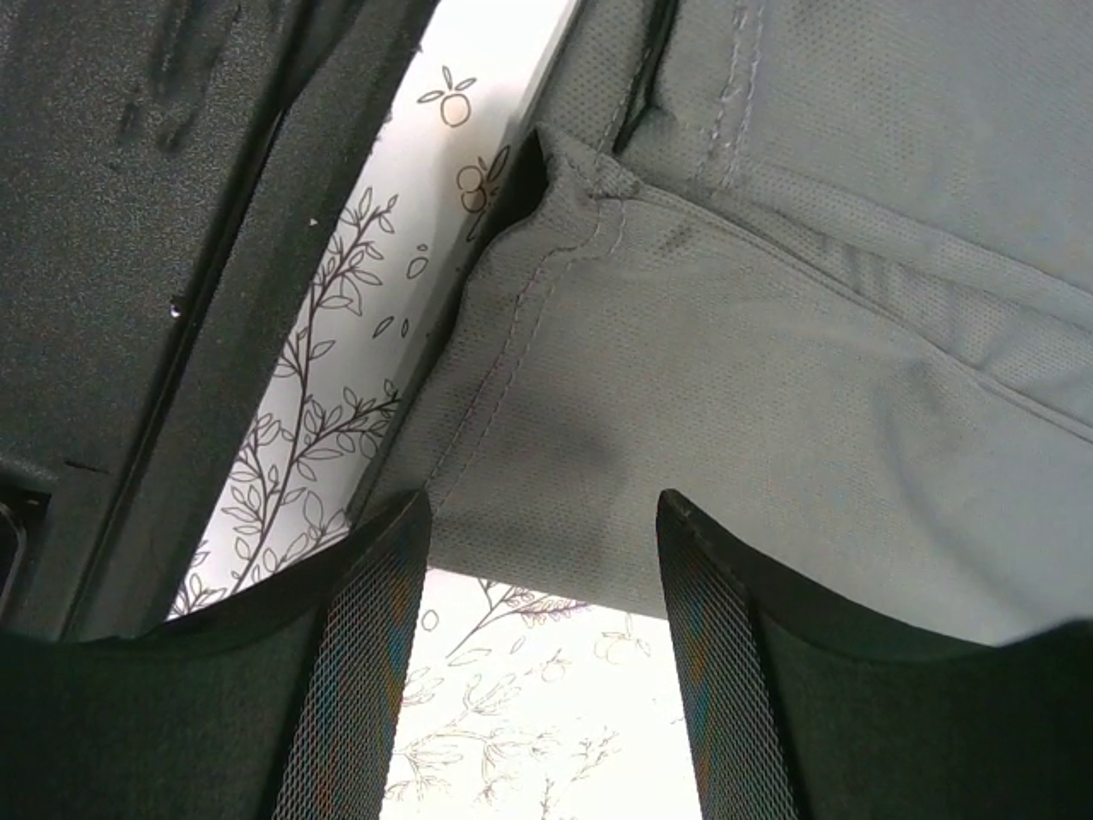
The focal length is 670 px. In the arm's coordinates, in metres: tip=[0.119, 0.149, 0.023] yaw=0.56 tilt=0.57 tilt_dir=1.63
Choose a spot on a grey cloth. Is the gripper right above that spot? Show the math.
Grey cloth: at (806, 316)
Going straight down, the gripper lands at: (525, 477)
Offset right in the image: about 0.072 m
Offset up in the image: about 0.034 m
Image right, in the arm's axes = (cos(yaw), sin(yaw)) = (cos(0.56), sin(0.56)) = (0.847, 0.531)
Image up, in the arm's axes = (-sin(yaw), cos(yaw)) = (-0.531, 0.847)
Move = offset right * image right + offset up * image up = 0.072 * (0.847, 0.531) + 0.034 * (-0.531, 0.847) = (0.043, 0.067) m
Goal = tip + move = (0.119, 0.149) + (0.043, 0.067) = (0.162, 0.216) m
Distance to move = sqrt(0.043^2 + 0.067^2) = 0.080 m
Lined up (within 0.02 m)? 0.080 >= 0.02, so no
